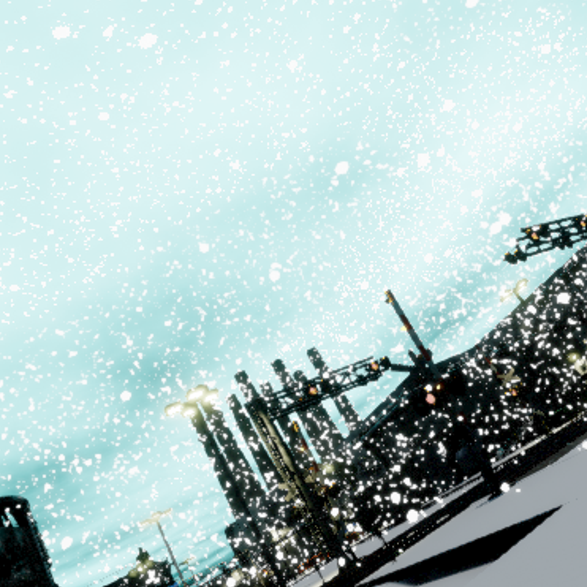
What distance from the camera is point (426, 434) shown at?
46.7m

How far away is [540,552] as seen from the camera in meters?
5.00

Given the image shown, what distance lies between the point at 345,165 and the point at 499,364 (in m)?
51.1

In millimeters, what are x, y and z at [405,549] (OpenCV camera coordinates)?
(3314, 7549, 13680)

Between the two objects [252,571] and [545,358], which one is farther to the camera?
[545,358]

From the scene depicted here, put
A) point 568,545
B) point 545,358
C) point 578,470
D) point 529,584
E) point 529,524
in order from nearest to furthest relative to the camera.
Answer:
point 529,584
point 568,545
point 529,524
point 578,470
point 545,358

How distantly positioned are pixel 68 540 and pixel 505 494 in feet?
34.6

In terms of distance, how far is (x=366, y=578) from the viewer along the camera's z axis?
1301cm

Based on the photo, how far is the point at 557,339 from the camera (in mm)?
56404

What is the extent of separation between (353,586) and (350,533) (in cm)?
6434

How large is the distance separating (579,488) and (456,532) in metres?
4.64

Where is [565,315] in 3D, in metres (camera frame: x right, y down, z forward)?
(33.30, 2.88, 58.70)

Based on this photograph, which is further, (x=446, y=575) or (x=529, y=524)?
(x=446, y=575)

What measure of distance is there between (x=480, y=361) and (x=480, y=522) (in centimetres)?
4102

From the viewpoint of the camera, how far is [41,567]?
6.26 meters

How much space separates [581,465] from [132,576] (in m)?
75.1

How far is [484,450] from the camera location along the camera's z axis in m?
44.0

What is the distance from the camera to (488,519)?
9977mm

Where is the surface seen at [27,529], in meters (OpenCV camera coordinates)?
(-3.36, 3.05, 6.48)

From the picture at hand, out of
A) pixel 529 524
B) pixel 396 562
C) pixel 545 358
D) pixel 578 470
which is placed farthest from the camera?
pixel 545 358

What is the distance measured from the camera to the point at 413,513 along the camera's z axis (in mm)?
6260

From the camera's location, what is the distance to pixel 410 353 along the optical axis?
16.0m

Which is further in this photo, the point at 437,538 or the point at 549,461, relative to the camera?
the point at 549,461
